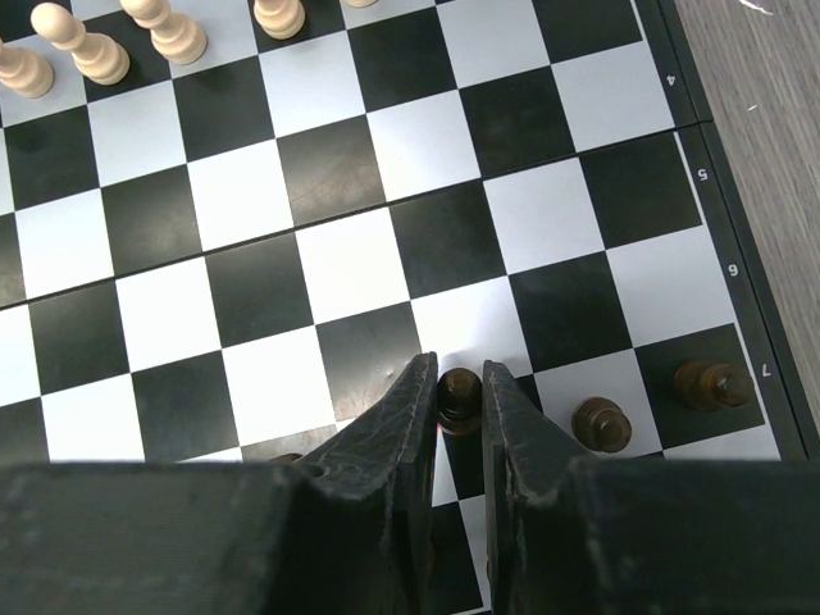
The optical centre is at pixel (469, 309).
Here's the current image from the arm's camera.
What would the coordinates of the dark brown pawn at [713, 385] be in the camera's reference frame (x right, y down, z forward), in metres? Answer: (0.064, 0.020, 0.144)
